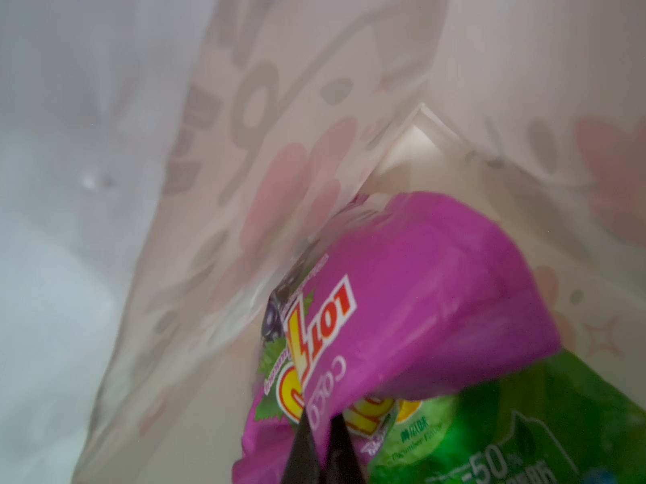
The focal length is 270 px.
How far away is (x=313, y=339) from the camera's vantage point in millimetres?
79

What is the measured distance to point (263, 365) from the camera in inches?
4.05

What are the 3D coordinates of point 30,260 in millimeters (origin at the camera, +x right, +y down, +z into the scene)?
(-52, 3, 48)

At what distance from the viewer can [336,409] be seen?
0.067 meters

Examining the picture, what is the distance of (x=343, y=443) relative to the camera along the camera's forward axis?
65 millimetres

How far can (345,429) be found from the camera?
0.070 metres

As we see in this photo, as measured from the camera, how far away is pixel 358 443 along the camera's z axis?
8.5cm

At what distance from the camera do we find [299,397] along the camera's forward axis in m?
0.094

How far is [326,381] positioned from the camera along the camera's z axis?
71 millimetres

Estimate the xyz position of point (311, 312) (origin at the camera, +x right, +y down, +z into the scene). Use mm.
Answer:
(-4, 21, 83)

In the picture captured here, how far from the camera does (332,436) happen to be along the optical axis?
2.68 inches
